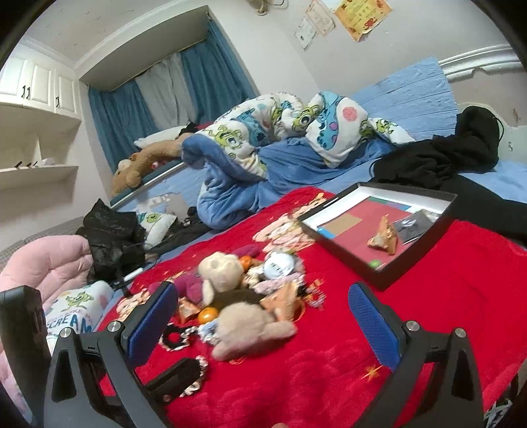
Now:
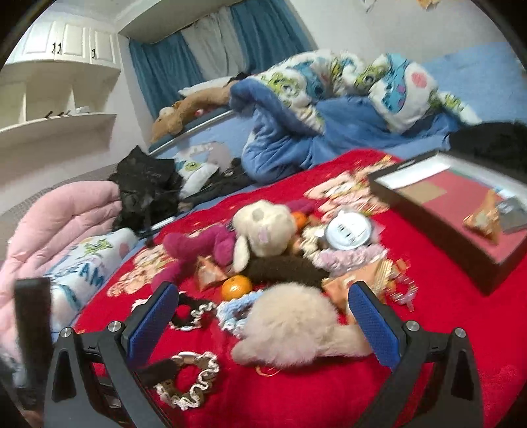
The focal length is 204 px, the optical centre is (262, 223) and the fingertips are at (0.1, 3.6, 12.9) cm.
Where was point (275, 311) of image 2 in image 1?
[231, 318]
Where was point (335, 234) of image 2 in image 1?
[269, 270]
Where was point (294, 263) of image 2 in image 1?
[243, 293]
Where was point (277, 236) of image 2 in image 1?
[230, 277]
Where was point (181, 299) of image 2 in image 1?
[171, 328]
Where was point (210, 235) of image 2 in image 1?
[182, 282]
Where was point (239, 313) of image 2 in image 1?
[213, 330]
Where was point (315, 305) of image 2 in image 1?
[251, 312]
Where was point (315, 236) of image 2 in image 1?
[256, 273]
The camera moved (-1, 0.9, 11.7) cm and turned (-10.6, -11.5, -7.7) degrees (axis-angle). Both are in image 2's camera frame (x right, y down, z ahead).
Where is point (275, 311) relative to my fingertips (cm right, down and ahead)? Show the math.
Same point in image 1: (231, 318)
Lens distortion: too large to triangulate
Depth ≈ 11.7 cm
Right of the camera ≈ 0.8 cm
Down from the camera ≈ 5.5 cm
From the fingertips = (right, down, depth) - fingertips = (0.8, 5.5, 11.7) - (0.1, 3.6, 12.9) = (0.7, 1.9, -1.2) cm
Would the fingertips close on that exact spot? maybe
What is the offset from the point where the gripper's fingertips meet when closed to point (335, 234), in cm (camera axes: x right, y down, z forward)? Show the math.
Same point in image 1: (269, 270)
Lens distortion: too large to triangulate
Depth ≈ 22.6 cm
Right of the camera ≈ 8.5 cm
Down from the camera ≈ 1.3 cm
From the fingertips = (right, down, depth) - fingertips = (8.5, 1.3, 22.6) - (0.1, 3.6, 12.9) = (8.4, -2.3, 9.7) cm
Would the fingertips close on that exact spot? no
